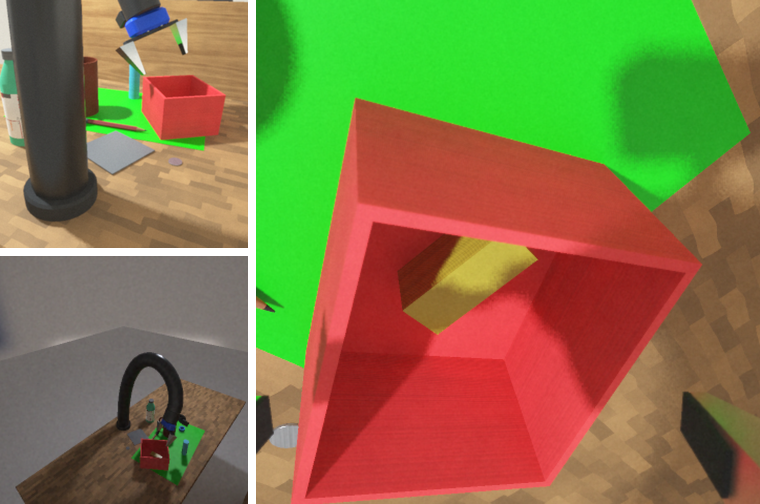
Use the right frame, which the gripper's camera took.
The distance from the camera to the spot at pixel [329, 83] comes out to 16.7 cm.
The estimated distance from the block at [457, 277] to the spot at pixel [298, 396] is 13.0 cm.
The camera is separated from the coin at [285, 436] by 26.7 cm.
The bin at [500, 355] has a depth from the camera of 27.3 cm.
Behind the block at [457, 277], at a greater camera distance, sits the spot at pixel [740, 289], by 10.9 cm.
In camera coordinates, the spot at pixel [298, 396] has a depth of 25.4 cm.
Of the spot at pixel [577, 203] and the spot at pixel [592, 405], the one with the larger depth is the spot at pixel [592, 405].
